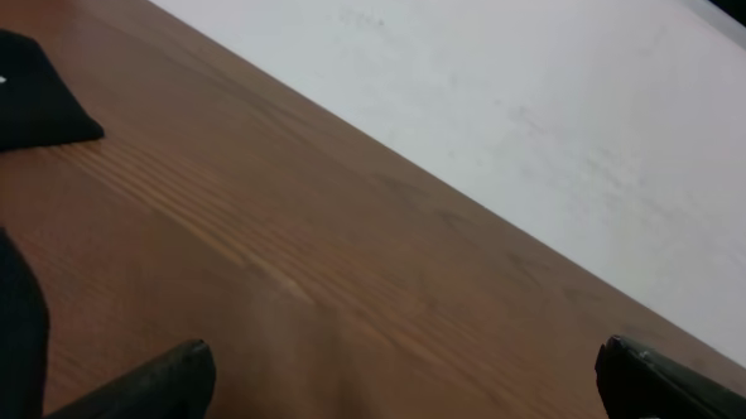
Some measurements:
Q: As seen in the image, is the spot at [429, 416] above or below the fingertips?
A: below
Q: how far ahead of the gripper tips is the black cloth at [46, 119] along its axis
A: 23.7 centimetres
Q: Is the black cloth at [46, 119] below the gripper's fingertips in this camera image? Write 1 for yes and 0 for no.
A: 0
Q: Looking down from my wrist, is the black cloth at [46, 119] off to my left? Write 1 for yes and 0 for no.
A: 1
